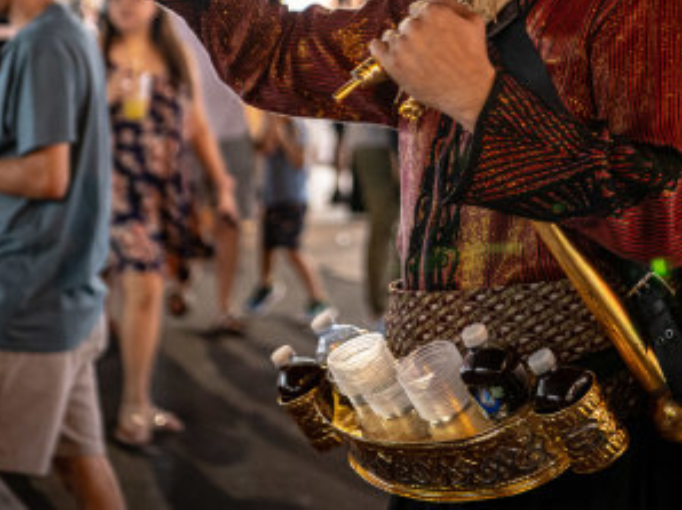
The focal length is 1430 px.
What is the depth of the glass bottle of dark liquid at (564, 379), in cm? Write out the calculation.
Opposite edges: (532, 381), (594, 381)
True size ≈ 9.6 cm
Size in pixels = 594 - 532 = 62 px
Distance from the camera = focal length × true size / size in pixels = 1430 × 9.6 / 62 = 221.4 cm
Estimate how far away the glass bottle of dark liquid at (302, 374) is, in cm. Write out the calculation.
Opposite edges: (283, 345), (283, 404)
True size ≈ 10.4 cm
Size in pixels = 404 - 345 = 59 px
Distance from the camera = focal length × true size / size in pixels = 1430 × 10.4 / 59 = 252.1 cm
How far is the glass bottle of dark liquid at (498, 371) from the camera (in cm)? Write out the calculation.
Opposite edges: (466, 326), (514, 412)
True size ≈ 15.6 cm
Size in pixels = √((514 - 466)² + (412 - 326)²) = 98 px
Distance from the camera = focal length × true size / size in pixels = 1430 × 15.6 / 98 = 227.6 cm
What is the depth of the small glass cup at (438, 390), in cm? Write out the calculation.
Opposite edges: (419, 346), (461, 439)
True size ≈ 16.4 cm
Size in pixels = √((461 - 419)² + (439 - 346)²) = 102 px
Distance from the camera = focal length × true size / size in pixels = 1430 × 16.4 / 102 = 229.9 cm
